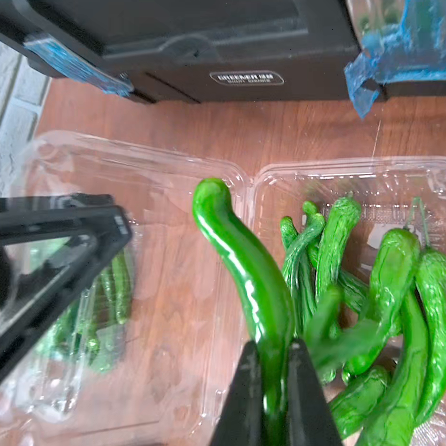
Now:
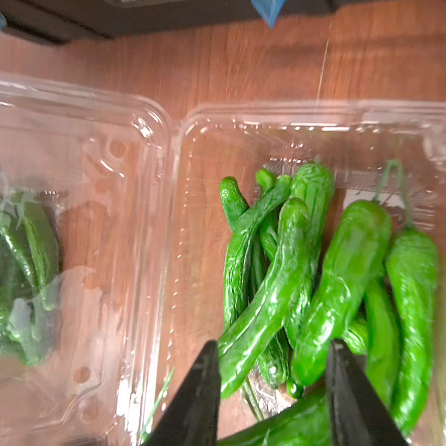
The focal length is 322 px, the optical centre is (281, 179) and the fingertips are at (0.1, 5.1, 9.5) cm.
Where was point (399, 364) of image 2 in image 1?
[430, 353]
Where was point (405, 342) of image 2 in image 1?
[434, 335]
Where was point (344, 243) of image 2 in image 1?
[386, 261]
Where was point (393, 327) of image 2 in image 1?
[424, 325]
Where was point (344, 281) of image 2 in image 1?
[388, 289]
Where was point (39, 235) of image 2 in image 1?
[120, 257]
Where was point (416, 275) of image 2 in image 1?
[439, 281]
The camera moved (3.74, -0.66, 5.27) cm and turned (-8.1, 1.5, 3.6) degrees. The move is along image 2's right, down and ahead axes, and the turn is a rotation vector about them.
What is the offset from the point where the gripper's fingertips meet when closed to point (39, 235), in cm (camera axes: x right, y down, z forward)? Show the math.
Match in image 1: (120, 257)
Lens distortion: small
With the camera's turn undone = (120, 257) rotated by (8.1, -1.5, -3.6) degrees = (117, 221)
Disparity in x = 117 - 39 = 78 px
Pixels from centre = 117 - 281 = -164 px
Depth = (focal length * move right - pixels from centre * move ahead) / disparity = (322 * 3.74 - (-164) * 5.27) / 78 = (1204.28 - (-864.28)) / 78 = 2068.56 / 78 = 26.5 cm
Right of the camera ~ -19.9 cm
Down from the camera ~ 4.3 cm
Offset = (right, down, depth) - fingertips = (-19.9, 4.3, 26.5) - (0.1, 5.1, 9.5) = (-20.0, -0.8, 17.0) cm
Between the fingers? no
